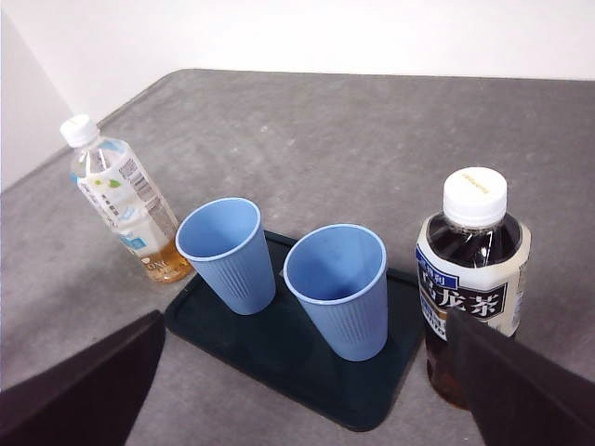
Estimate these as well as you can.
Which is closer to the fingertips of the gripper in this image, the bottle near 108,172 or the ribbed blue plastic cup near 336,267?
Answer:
The ribbed blue plastic cup.
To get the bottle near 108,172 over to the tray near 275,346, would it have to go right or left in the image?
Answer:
Right.
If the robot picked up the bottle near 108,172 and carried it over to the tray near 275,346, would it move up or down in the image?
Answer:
Down.
